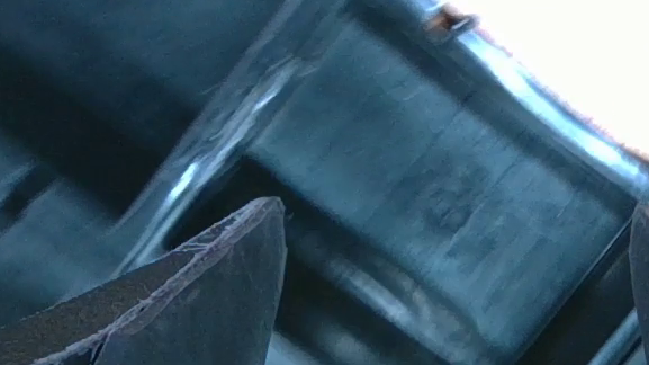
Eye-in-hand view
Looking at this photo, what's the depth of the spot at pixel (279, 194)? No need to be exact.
Approximately 0.30 m.

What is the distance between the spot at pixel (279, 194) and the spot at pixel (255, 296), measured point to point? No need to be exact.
My estimate is 0.17 m.

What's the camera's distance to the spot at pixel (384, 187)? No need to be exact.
Around 0.30 m.

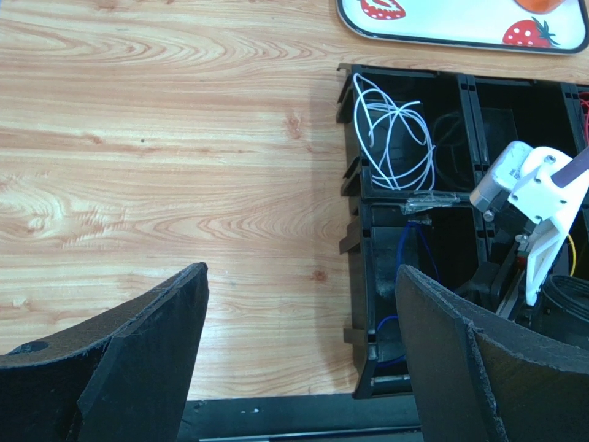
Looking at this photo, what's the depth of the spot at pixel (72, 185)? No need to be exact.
Approximately 0.40 m.

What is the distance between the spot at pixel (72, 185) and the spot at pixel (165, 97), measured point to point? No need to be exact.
My estimate is 0.13 m.

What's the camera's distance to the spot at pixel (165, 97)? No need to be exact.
Around 0.44 m.

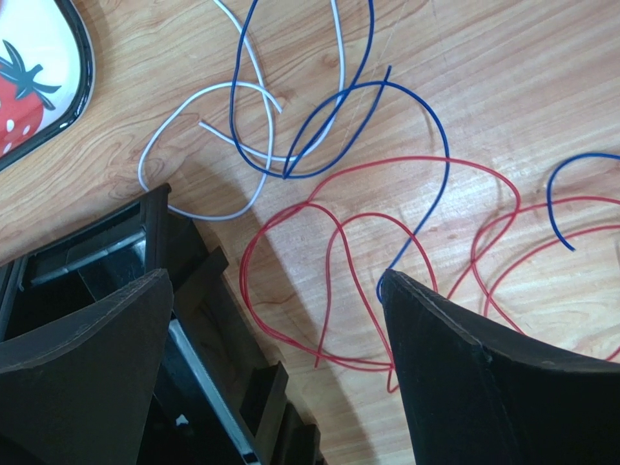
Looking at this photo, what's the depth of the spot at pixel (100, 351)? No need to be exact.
Approximately 0.09 m.

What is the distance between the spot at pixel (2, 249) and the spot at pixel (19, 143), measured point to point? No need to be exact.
My estimate is 0.09 m.

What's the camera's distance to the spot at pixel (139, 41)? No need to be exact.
Around 0.23 m.

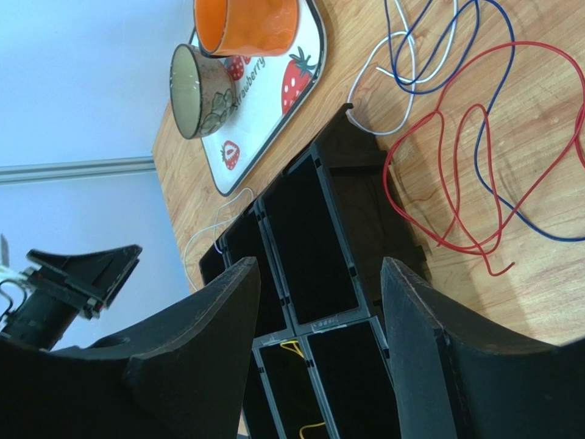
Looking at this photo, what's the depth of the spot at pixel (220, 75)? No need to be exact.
Approximately 0.54 m.

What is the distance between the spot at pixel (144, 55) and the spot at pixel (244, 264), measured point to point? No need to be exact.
My estimate is 0.70 m.

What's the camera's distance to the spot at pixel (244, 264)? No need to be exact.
Around 0.13 m.

